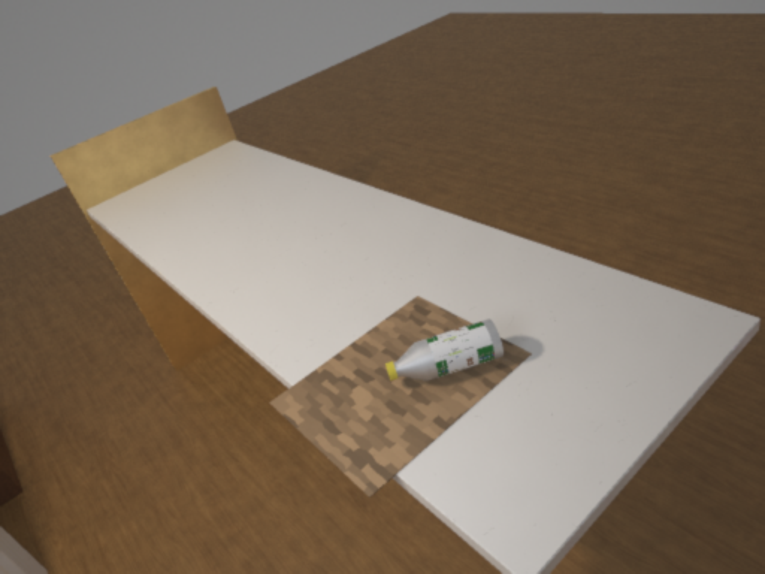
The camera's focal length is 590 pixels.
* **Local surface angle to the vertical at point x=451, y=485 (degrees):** 90
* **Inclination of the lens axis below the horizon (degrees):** 35
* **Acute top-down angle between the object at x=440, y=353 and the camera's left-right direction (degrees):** 13
